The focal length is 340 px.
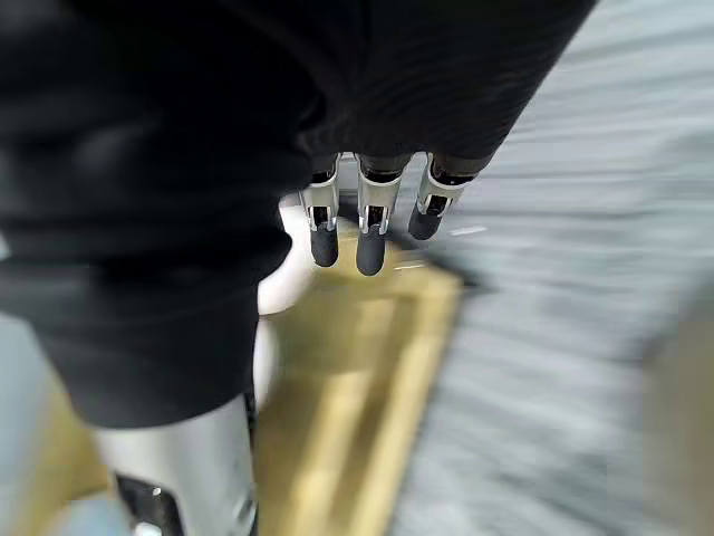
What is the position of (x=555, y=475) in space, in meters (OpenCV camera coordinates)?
(0.307, 0.285, 0.492)

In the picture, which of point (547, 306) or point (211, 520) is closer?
point (211, 520)

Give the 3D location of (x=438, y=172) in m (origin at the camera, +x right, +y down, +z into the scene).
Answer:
(0.033, -0.039, 0.119)

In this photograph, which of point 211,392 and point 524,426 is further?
point 524,426

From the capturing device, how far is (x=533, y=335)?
54.2cm

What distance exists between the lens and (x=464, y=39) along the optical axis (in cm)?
5.0

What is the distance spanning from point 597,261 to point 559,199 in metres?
0.119

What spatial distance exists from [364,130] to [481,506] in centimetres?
66.5

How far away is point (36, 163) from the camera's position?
3.6 cm

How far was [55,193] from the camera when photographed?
0.037m

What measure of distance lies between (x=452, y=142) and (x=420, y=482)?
2.273ft

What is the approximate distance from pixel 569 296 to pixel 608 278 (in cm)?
5.5

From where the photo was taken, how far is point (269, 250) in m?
0.057

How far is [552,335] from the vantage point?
0.524 metres

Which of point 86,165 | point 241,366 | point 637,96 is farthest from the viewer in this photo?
point 637,96

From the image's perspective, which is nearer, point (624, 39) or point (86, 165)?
point (86, 165)

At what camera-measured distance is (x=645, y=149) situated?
0.478m

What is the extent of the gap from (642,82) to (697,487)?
56.0 cm

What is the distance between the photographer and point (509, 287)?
579 mm

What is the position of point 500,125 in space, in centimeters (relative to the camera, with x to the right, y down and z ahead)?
(3.4, -3.5, 7.4)

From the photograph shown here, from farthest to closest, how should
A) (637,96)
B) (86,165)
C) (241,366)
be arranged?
1. (637,96)
2. (241,366)
3. (86,165)

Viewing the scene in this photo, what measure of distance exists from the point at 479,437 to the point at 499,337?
173 millimetres

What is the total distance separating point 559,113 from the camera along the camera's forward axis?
1.861 feet
